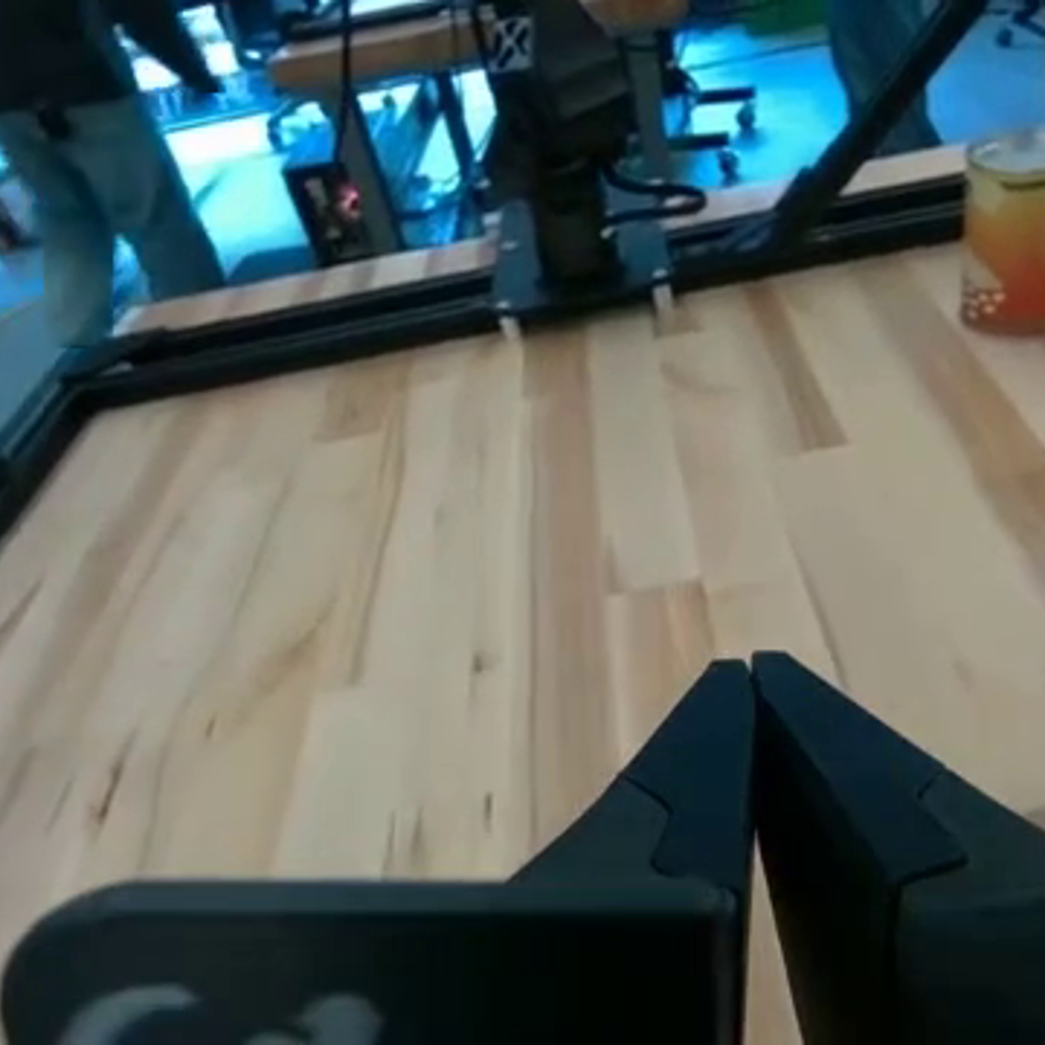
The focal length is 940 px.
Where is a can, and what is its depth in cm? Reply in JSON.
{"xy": [1031, 164], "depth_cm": 48.3}
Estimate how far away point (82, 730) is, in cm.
41.1
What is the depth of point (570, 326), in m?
0.643
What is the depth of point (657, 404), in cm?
54.6
